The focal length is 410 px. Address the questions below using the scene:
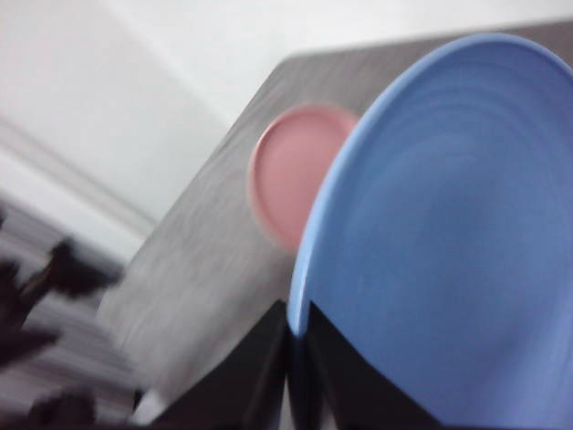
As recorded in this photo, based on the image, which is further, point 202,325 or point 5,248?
point 5,248

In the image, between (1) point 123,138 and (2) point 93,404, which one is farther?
(1) point 123,138

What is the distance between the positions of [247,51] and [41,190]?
2.719 feet

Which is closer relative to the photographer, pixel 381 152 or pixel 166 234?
pixel 381 152

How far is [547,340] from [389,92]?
0.131 m

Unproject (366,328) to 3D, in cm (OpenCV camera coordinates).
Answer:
(2.6, 3.7, 13.2)

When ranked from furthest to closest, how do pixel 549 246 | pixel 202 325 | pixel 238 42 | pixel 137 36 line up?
pixel 137 36
pixel 238 42
pixel 202 325
pixel 549 246

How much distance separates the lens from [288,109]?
2.960 feet

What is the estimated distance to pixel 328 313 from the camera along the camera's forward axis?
0.404ft

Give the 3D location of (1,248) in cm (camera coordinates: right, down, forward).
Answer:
(-91.6, 10.9, 133.8)

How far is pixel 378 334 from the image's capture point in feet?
0.443

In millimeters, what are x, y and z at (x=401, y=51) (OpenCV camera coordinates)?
(217, -311, 782)

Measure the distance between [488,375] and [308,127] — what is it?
424mm

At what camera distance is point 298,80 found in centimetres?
95.0

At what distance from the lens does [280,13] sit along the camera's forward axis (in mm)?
951

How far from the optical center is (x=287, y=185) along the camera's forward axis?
544 millimetres

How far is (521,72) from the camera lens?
0.494ft

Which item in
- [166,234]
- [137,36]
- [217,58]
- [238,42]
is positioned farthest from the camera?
[137,36]

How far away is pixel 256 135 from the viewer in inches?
36.10

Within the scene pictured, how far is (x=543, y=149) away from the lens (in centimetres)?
17.0

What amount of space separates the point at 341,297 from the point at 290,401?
0.039 metres

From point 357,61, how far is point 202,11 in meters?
0.523

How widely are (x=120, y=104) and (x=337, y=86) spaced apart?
911 mm
